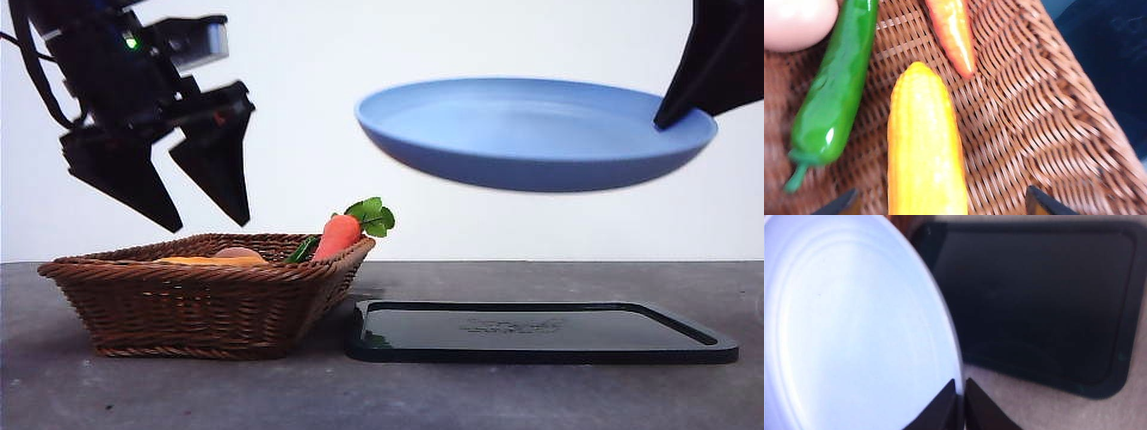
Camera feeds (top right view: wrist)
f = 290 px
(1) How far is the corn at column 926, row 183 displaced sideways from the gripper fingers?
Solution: left: 10 mm
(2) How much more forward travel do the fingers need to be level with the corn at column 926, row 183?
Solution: 35 mm
